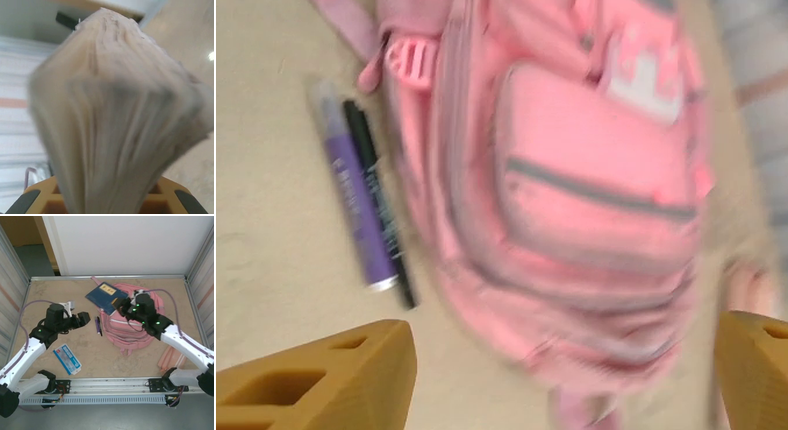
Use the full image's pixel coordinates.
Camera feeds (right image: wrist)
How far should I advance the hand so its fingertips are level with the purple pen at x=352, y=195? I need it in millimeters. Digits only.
174
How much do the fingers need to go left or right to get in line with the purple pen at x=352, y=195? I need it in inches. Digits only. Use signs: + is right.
-5.1
